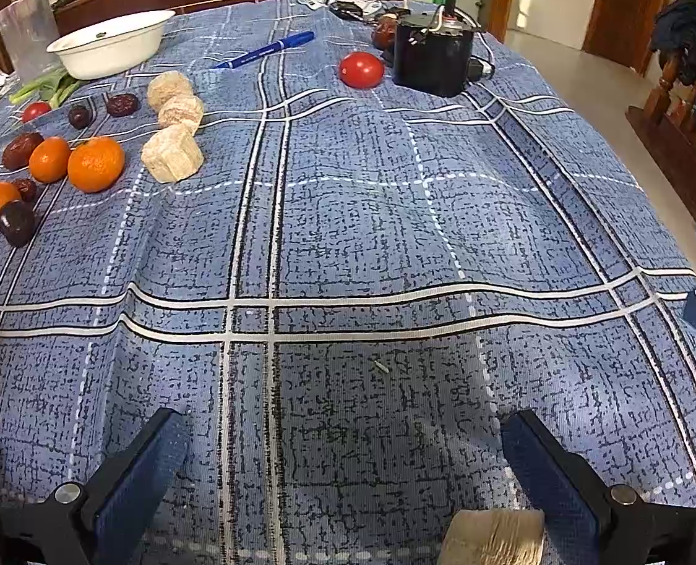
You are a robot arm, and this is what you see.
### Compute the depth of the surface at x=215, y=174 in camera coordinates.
7.4 in

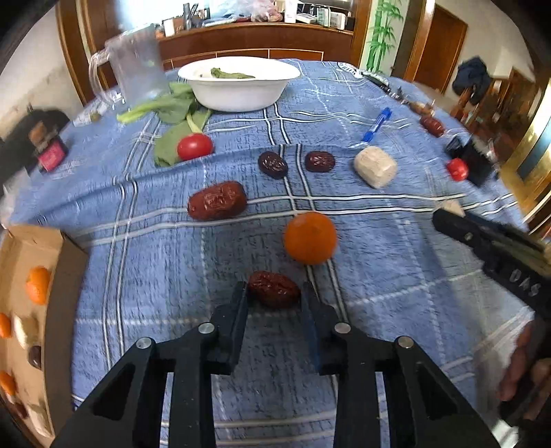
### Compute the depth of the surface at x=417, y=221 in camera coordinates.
6.2 in

